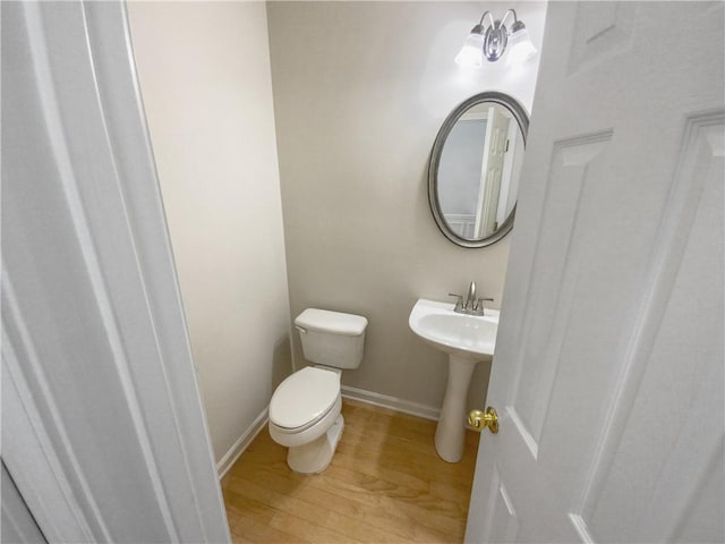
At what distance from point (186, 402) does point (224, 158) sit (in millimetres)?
1141

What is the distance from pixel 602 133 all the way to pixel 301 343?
174 cm

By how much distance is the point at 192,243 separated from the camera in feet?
3.84

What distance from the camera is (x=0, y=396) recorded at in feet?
1.12

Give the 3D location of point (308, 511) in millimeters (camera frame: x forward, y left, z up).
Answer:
(1344, 252, -1120)

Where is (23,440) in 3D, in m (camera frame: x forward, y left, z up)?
(0.37, 0.44, -0.22)

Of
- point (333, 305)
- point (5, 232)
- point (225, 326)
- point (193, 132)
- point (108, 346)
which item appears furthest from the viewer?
point (333, 305)

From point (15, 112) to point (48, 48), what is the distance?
7cm

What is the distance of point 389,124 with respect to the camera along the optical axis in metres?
1.41

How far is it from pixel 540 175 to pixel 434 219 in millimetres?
955

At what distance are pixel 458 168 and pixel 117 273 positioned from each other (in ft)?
4.54

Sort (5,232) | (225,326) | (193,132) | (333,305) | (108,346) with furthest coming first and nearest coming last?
(333,305) → (225,326) → (193,132) → (108,346) → (5,232)

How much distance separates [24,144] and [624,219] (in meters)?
0.68

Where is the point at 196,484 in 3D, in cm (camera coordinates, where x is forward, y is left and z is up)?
(51, 29, -37)

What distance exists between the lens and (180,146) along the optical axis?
1078 millimetres

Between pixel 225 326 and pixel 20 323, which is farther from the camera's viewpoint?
pixel 225 326

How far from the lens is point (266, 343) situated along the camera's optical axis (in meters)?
1.74

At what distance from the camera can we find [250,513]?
1336 mm

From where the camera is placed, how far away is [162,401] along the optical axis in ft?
1.43

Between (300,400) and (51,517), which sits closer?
(51,517)

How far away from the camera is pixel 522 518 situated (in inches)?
22.2

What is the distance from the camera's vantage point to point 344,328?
64.2 inches
